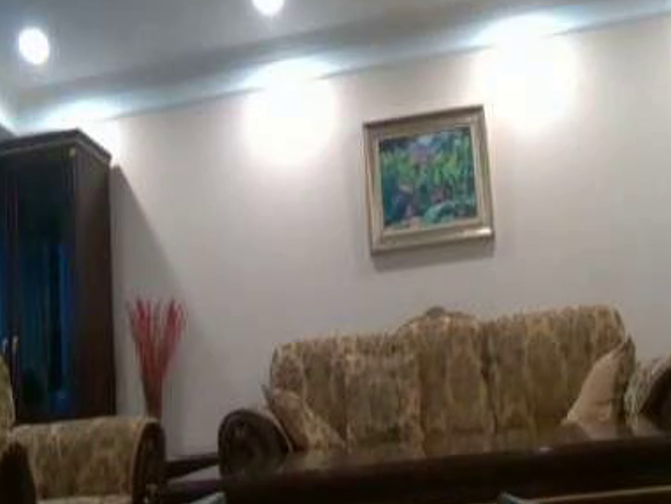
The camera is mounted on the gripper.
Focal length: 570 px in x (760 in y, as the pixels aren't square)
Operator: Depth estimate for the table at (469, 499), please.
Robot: about 1440 mm
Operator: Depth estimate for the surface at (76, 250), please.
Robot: about 3508 mm
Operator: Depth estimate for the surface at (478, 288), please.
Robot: about 3531 mm
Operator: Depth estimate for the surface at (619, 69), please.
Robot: about 3603 mm
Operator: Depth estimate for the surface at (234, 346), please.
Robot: about 3689 mm
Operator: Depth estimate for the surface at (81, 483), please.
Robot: about 2156 mm
